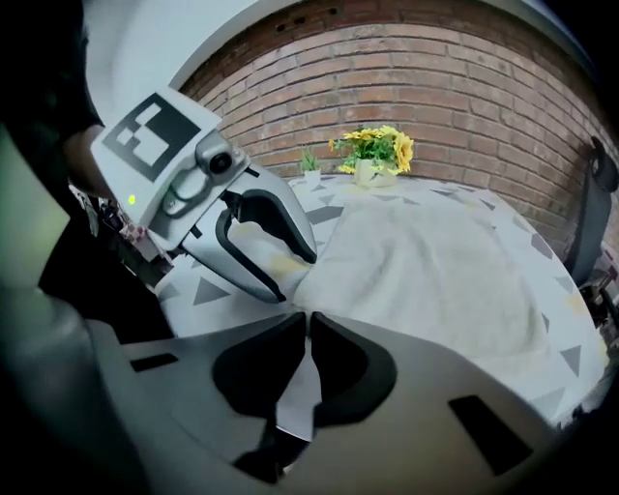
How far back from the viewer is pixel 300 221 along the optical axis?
0.136 metres

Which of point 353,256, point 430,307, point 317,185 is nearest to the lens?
point 430,307

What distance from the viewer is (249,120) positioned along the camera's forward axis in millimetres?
485

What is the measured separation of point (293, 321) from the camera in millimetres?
94

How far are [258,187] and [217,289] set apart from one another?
14.5cm

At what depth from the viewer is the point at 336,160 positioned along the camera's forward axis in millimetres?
485

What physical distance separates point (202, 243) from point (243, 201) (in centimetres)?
4.9

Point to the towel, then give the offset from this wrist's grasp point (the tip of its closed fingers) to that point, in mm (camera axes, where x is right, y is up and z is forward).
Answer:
(435, 272), offset (154, 20, 34)

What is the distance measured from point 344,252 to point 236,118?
29.65 inches

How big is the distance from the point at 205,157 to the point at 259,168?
5.3 centimetres

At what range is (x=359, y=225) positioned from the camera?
0.789 feet

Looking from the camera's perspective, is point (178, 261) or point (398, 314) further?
point (178, 261)

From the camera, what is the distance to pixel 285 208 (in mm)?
130

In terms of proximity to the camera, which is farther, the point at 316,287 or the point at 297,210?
the point at 316,287

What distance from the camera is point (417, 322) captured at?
0.106 metres

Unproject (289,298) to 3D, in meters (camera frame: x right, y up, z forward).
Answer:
(-0.023, -0.058, 0.151)

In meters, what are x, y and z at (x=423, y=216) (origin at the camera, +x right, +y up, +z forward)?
(0.213, 0.054, 0.237)

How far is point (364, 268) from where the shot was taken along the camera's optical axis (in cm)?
16.7
